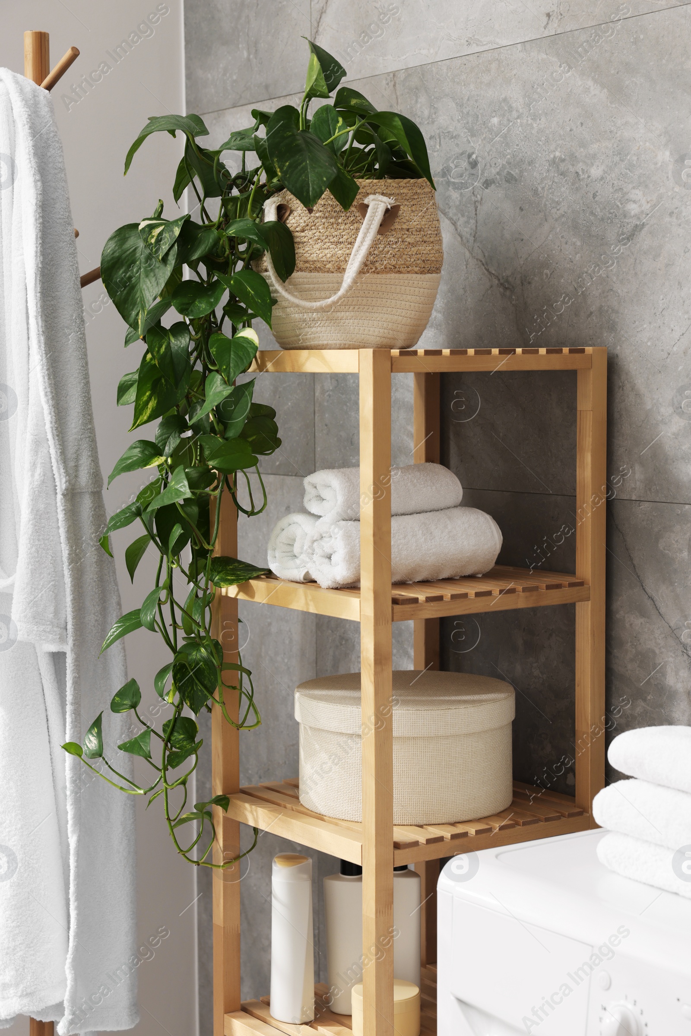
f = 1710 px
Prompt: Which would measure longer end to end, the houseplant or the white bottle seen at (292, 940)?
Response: houseplant

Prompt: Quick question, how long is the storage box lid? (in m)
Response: 0.3

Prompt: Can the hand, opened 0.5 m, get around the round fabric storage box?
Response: Yes

